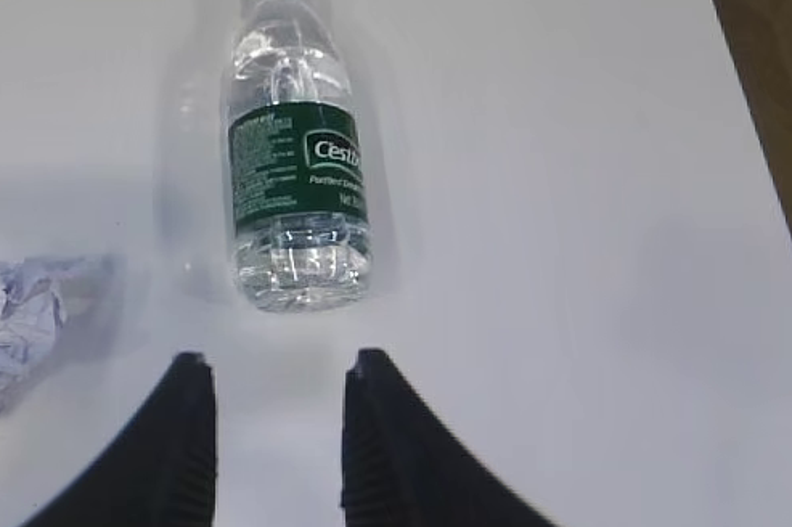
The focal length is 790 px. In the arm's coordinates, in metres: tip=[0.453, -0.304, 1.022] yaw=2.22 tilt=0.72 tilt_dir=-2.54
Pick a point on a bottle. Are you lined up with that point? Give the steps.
Bottle: pixel (293, 142)
Spot straight below the gripper: (244, 422)
Offset right in the picture ≈ 0.019 m
Offset up in the picture ≈ 0.115 m
Picture right, in the arm's axes = (cos(yaw), sin(yaw)) = (cos(2.22), sin(2.22)) = (-0.605, 0.797)
Picture up, in the arm's axes = (-sin(yaw), cos(yaw)) = (-0.797, -0.605)
Move = offset right × picture right + offset up × picture up = 0.019 × (-0.605, 0.797) + 0.115 × (-0.797, -0.605) = (-0.103, -0.054) m
Target = tip + move = (0.453, -0.304) + (-0.103, -0.054) = (0.350, -0.358) m
Distance to move = √((-0.103)² + (-0.054)²) = 0.116 m
Lined up (within 0.02 m)? 0.116 ≥ 0.02, so no
